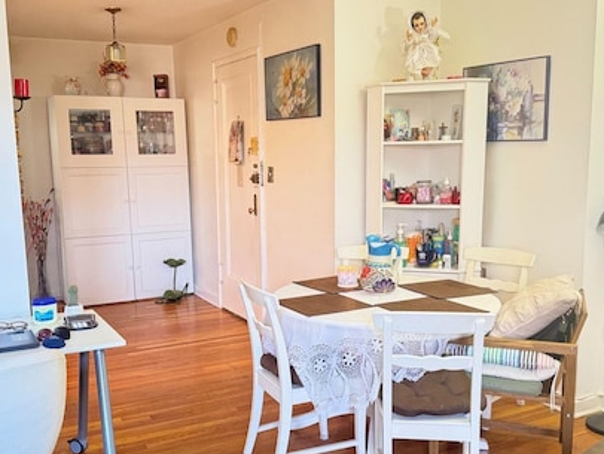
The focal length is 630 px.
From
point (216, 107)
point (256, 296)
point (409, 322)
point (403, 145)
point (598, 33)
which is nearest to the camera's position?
point (409, 322)

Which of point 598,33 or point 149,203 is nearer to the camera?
point 598,33

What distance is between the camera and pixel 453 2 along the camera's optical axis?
4112mm

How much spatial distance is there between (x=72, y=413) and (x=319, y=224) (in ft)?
6.20

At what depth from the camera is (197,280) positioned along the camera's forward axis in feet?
21.1

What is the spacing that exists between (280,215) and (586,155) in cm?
215

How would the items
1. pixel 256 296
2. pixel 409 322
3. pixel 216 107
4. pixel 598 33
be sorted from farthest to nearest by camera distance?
pixel 216 107 > pixel 598 33 > pixel 256 296 > pixel 409 322

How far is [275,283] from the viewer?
4770mm

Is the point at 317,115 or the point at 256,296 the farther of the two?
the point at 317,115

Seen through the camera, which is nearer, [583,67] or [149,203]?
[583,67]

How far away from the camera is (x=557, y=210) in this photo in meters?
3.45

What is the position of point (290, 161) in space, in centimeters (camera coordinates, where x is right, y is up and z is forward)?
(-8, 46, 447)

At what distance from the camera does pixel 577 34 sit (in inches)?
130

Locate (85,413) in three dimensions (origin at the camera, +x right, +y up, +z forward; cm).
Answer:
(-106, -91, 305)

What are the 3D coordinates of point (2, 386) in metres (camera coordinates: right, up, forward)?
(-0.81, -0.43, 1.68)

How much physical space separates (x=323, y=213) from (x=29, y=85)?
337 centimetres

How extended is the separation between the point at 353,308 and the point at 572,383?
0.92 m

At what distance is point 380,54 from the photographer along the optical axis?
404cm

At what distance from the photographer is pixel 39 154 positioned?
5.99 meters

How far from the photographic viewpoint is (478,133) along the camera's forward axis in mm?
3717

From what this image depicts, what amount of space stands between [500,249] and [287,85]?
1815mm

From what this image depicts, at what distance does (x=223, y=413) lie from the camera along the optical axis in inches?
137

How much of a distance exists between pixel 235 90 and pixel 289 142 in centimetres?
103
